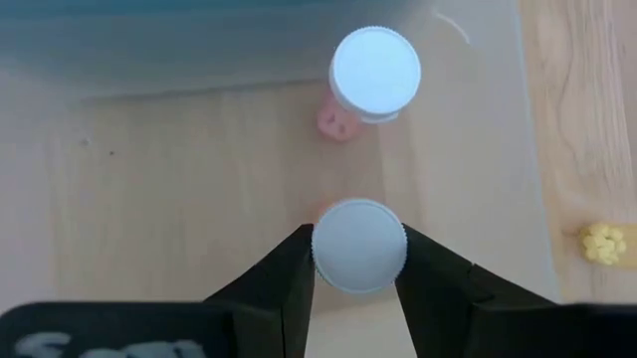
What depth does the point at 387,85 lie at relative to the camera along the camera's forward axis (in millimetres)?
92

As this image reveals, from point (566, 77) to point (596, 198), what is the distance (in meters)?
0.07

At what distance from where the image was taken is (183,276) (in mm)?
143

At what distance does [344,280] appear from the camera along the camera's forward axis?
8.5 cm

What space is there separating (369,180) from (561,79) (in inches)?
4.73

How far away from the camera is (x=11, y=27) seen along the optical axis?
0.455 ft

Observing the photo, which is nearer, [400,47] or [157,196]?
[400,47]

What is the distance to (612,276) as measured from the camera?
0.557 feet

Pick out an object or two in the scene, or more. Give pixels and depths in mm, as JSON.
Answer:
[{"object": "white cap", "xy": [359, 247], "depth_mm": 86}]

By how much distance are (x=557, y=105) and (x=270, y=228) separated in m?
0.16

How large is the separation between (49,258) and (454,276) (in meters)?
0.16

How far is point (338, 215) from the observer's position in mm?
87

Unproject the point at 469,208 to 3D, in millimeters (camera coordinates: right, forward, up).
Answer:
(75, 162, -14)

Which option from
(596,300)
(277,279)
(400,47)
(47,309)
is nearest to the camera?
(47,309)

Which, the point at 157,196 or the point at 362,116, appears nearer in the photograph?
the point at 362,116

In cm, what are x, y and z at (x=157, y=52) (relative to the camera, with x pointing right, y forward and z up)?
(-7.4, 14.6, 5.8)

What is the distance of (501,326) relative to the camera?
0.05 meters

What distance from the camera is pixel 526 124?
16.7cm
